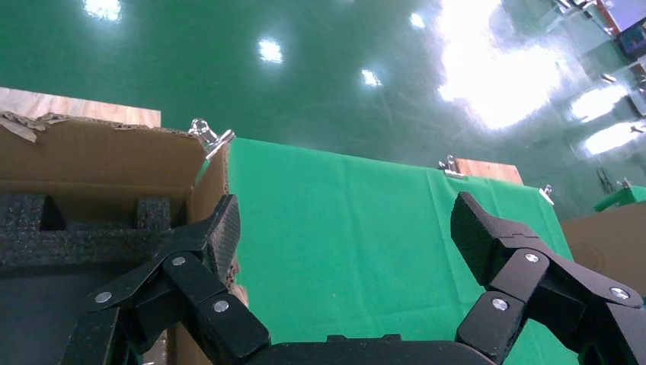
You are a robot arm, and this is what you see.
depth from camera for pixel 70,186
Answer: around 34.7 cm
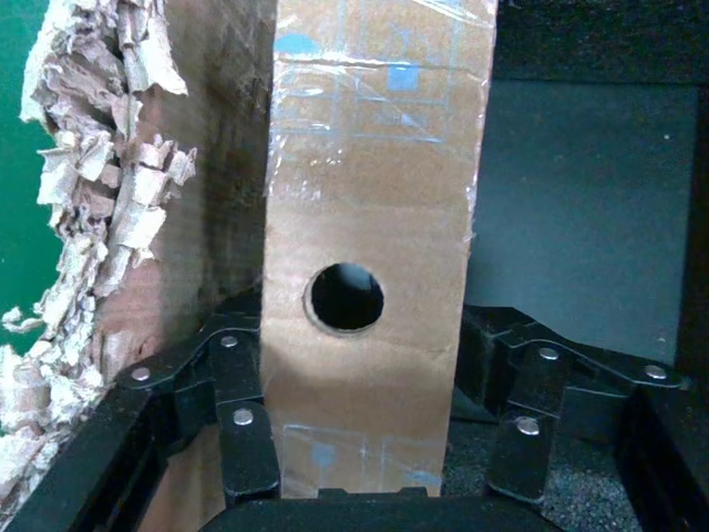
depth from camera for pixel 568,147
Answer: around 29.3 cm
